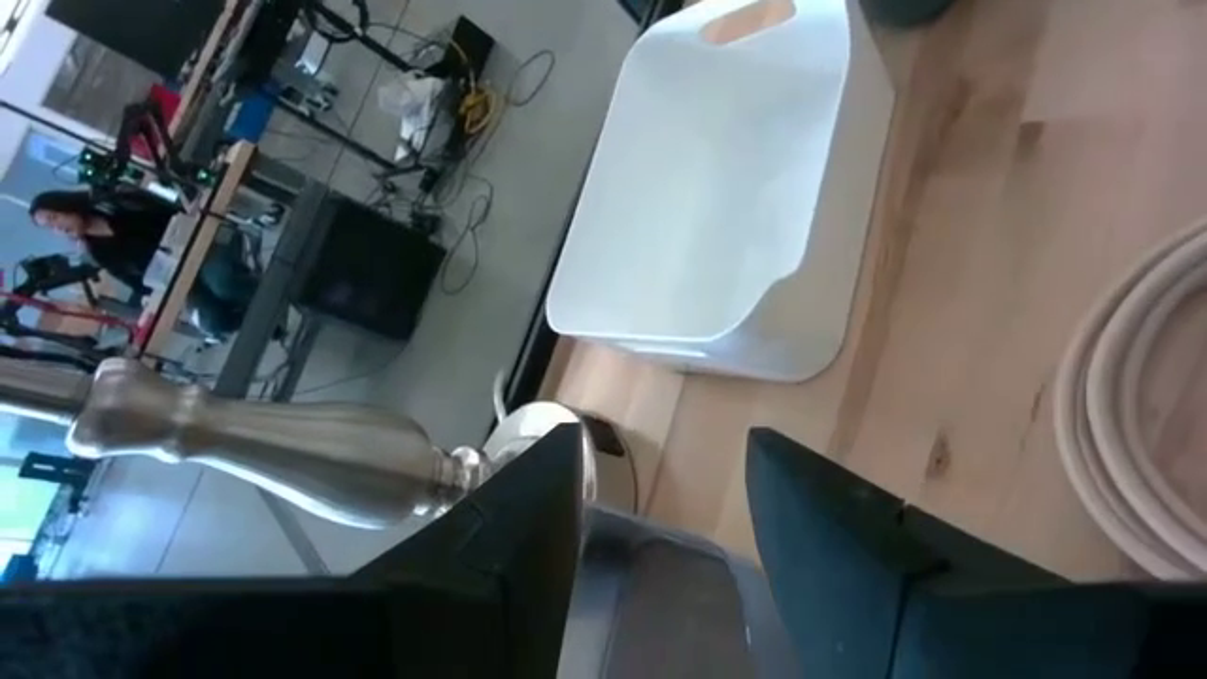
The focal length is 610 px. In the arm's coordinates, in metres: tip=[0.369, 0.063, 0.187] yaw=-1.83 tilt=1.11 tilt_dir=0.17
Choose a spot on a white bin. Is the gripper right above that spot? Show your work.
White bin: at (706, 274)
Where the gripper would land: (956, 607)
Gap right in the picture ≈ -0.080 m
Gap up in the picture ≈ 0.198 m
Picture right, in the arm's axes = (cos(yaw), sin(yaw)) = (cos(-1.83), sin(-1.83)) = (-0.256, -0.967)
Picture up, in the arm's axes = (-sin(yaw), cos(yaw)) = (0.967, -0.256)
Move = gap right × picture right + gap up × picture up = -0.080 × (-0.256, -0.967) + 0.198 × (0.967, -0.256) = (0.212, 0.027) m
Goal = tip + move = (0.369, 0.063) + (0.212, 0.027) = (0.581, 0.090) m
Distance to move = √(0.212² + 0.027²) = 0.214 m
Lined up (within 0.02 m)? 0.214 ≥ 0.02, so no
